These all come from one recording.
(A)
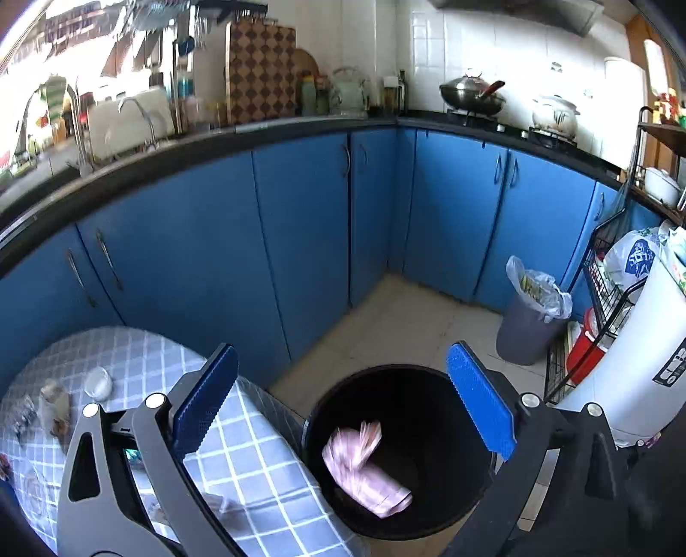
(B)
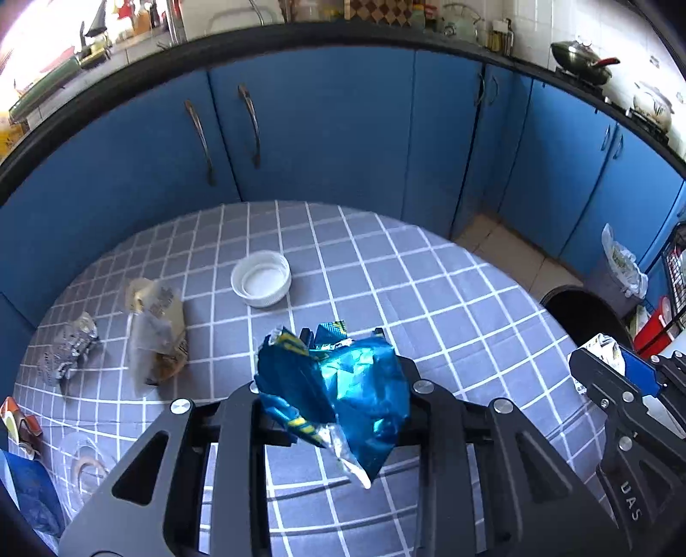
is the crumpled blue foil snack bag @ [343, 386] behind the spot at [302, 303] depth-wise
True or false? False.
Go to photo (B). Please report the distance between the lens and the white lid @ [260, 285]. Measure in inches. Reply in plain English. Somewhere near 6.7in.
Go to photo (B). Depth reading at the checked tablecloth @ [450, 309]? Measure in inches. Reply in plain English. The checked tablecloth @ [450, 309] sits about 6.2in away.
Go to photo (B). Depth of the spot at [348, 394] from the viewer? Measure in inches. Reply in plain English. Approximately 2.4in.
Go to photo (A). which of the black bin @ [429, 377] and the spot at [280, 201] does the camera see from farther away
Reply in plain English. The farther one is the spot at [280, 201].
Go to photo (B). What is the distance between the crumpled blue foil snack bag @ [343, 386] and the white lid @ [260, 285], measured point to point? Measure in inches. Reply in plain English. Looks like 4.7in.
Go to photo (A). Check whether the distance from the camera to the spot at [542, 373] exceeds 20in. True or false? True.
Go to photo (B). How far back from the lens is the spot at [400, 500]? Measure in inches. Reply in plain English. Estimated at 3.5in.
